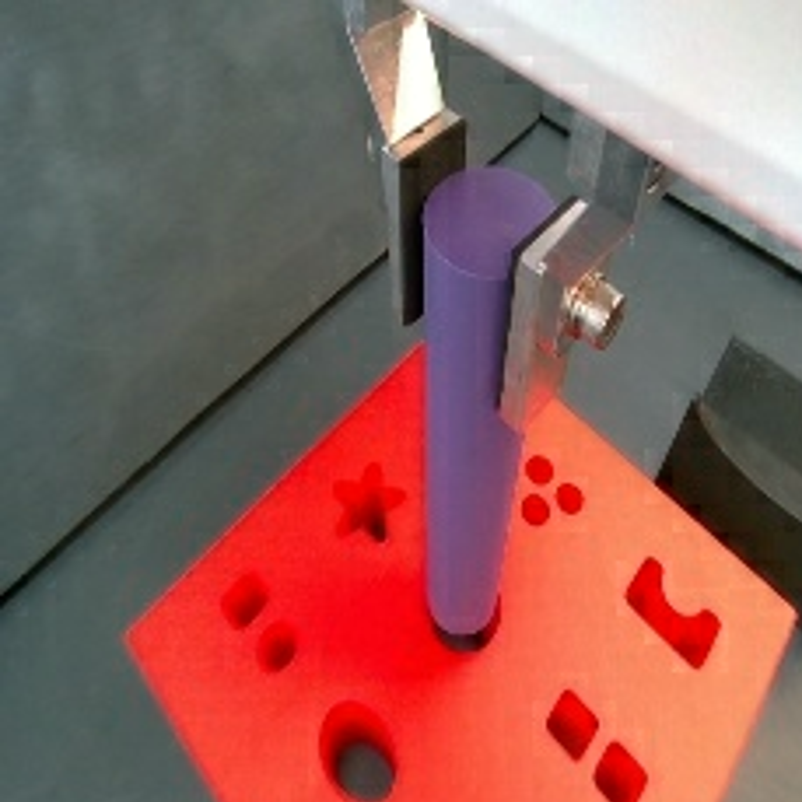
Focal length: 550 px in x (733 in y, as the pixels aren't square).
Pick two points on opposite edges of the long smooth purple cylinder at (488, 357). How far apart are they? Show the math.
True span ~ 15.2 cm
Edge pixels: (488, 169), (488, 621)
Span in the image = 621 - 169 = 452 px
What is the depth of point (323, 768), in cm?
22.8
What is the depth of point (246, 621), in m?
0.278
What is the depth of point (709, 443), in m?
0.297
